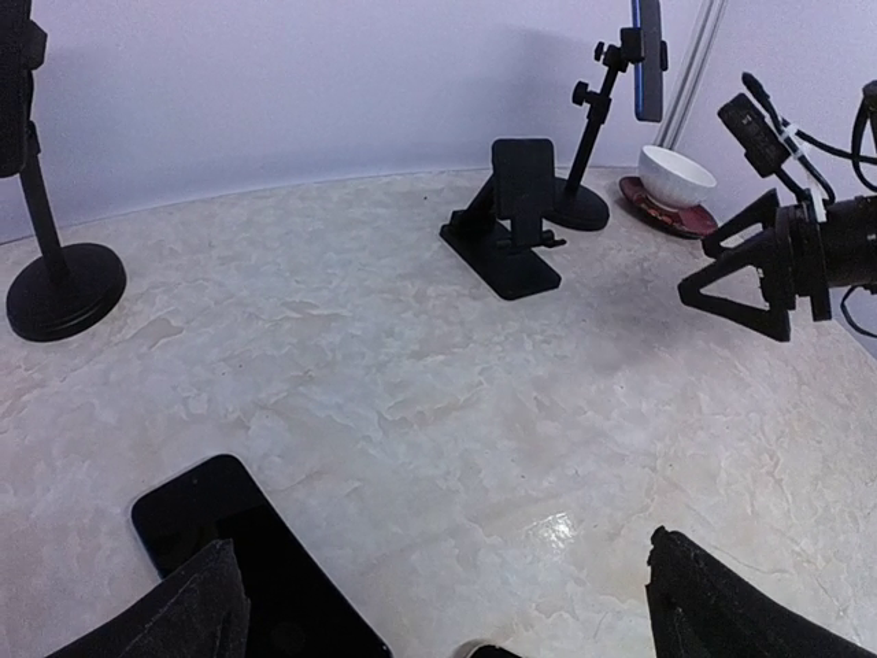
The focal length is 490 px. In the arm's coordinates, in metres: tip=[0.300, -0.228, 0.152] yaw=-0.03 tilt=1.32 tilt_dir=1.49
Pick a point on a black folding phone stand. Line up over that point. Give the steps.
Black folding phone stand: pixel (515, 195)
Where the gripper would land: below the image
Offset right in the image ≈ 0.076 m
Offset up in the image ≈ 0.330 m
Image right, in the arm's axes = (cos(yaw), sin(yaw)) = (cos(-0.03), sin(-0.03)) = (1.000, -0.030)
Image up, in the arm's axes = (-sin(yaw), cos(yaw)) = (0.030, 1.000)
Move = offset right · image right + offset up · image up = 0.076 · (1.000, -0.030) + 0.330 · (0.030, 1.000) = (0.086, 0.328) m
Goal = tip + move = (0.300, -0.228) + (0.086, 0.328) = (0.386, 0.100) m
Length of the move = √(0.086² + 0.328²) = 0.339 m
Lined up before the move (within 0.02 m)? 0.339 ≥ 0.02, so no
